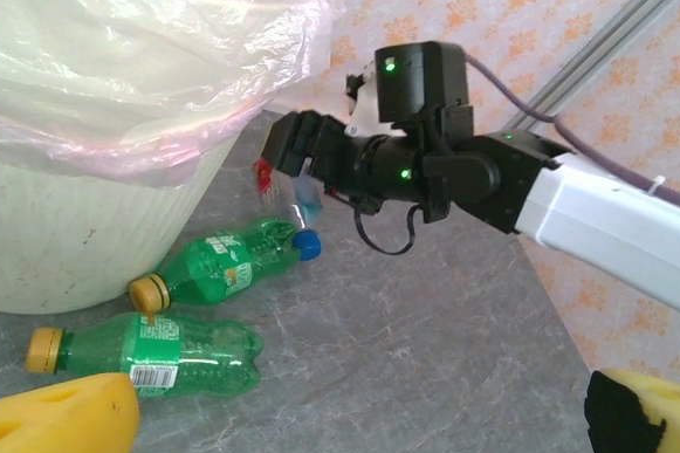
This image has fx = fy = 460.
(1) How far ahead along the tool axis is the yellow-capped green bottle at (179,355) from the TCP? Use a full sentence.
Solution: The approach-axis offset between the TCP and the yellow-capped green bottle at (179,355) is 18.8 centimetres.
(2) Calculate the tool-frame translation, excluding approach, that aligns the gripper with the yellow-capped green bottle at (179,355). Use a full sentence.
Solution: To line the gripper up with the yellow-capped green bottle at (179,355) in its own frame, it should move 13.0 centimetres left and 15.9 centimetres down.
